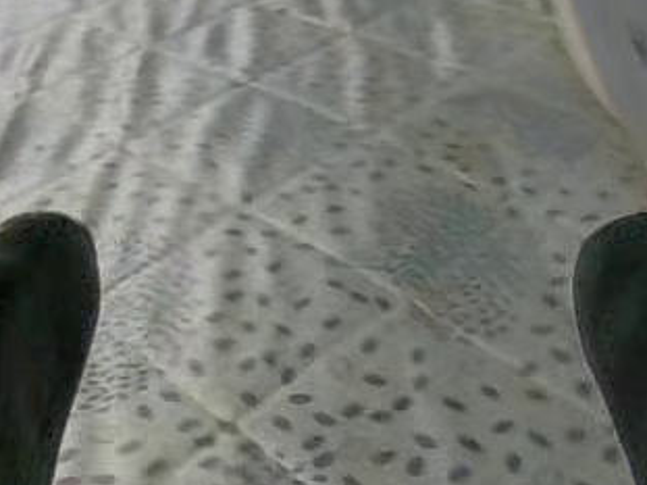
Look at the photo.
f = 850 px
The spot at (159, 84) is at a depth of 52.2 centimeters.
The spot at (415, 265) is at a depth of 38.0 centimeters.
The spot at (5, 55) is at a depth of 56.8 centimeters.
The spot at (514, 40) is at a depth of 54.3 centimeters.
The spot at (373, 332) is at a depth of 34.8 centimeters.
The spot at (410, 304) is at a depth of 36.0 centimeters.
